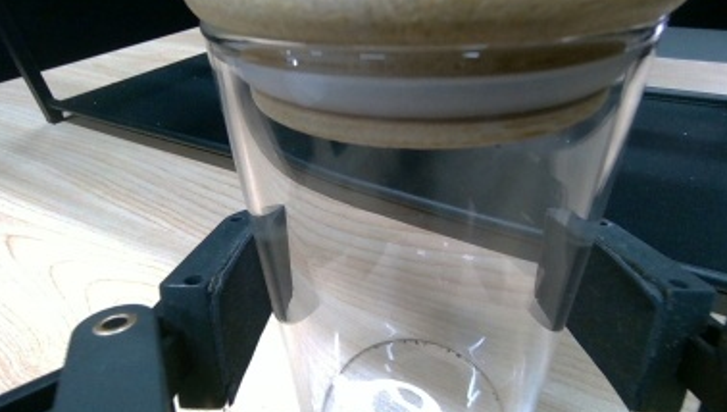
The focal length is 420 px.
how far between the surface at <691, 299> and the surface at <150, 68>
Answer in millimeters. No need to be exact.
545 mm
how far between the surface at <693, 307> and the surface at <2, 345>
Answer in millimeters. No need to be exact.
223 mm
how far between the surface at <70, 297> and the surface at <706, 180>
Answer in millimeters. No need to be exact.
308 mm
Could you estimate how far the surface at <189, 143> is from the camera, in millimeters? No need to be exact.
282 mm
